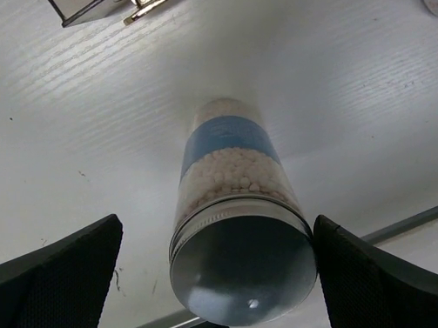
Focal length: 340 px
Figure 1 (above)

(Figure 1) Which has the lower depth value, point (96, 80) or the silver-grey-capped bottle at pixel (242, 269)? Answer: silver-grey-capped bottle at pixel (242, 269)
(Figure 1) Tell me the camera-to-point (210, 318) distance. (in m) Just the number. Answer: 0.134
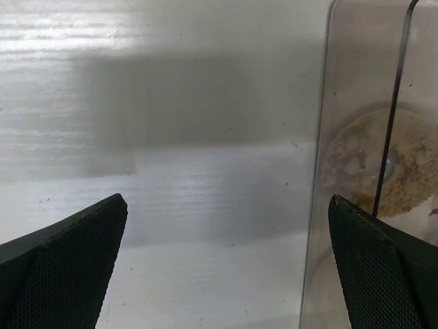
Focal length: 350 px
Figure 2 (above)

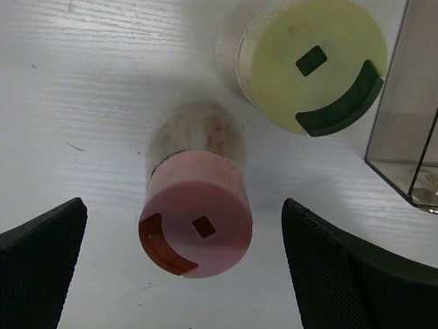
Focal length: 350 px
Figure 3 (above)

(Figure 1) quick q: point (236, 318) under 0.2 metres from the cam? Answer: Yes.
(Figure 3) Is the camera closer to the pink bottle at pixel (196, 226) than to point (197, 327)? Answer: Yes.
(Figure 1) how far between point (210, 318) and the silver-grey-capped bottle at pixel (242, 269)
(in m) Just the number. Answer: 0.028
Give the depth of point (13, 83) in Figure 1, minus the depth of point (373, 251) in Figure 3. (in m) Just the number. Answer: 0.148
